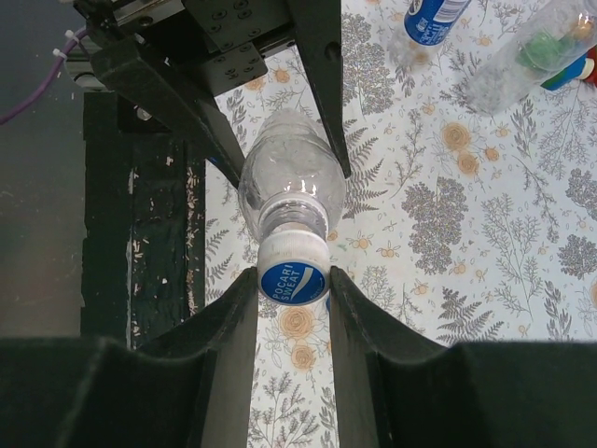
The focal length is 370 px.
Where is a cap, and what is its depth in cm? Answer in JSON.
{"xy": [293, 257], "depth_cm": 13.6}
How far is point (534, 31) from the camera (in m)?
0.378
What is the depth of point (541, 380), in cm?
3.2
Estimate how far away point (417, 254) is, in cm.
46.7
